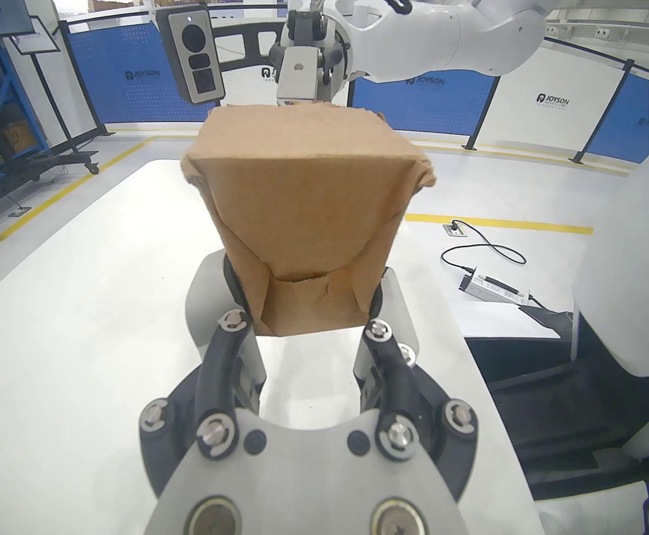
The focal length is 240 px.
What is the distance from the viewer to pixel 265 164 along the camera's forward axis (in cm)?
6.0

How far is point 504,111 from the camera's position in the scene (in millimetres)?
2503

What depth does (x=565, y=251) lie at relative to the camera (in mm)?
1425

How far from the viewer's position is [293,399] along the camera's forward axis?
0.712 ft

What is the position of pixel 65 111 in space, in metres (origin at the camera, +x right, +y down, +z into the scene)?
(-2.522, -1.663, 2.250)

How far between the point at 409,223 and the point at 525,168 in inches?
77.72

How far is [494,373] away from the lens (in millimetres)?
567

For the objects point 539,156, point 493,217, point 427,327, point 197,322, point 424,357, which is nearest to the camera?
point 197,322

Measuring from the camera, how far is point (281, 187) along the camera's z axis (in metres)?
0.065

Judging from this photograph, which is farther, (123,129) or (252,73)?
(123,129)

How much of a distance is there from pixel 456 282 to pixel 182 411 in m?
1.359

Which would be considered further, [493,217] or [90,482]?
[493,217]

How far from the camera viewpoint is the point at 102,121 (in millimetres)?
2696

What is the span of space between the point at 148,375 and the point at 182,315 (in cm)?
7.1

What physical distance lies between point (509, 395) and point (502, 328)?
0.510 ft

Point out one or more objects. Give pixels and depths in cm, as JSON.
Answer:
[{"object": "carton", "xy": [305, 193], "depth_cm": 6.7}]

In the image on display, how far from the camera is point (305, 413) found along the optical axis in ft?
0.685

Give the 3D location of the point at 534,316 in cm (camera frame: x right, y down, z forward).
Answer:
(59.5, 11.9, 61.3)
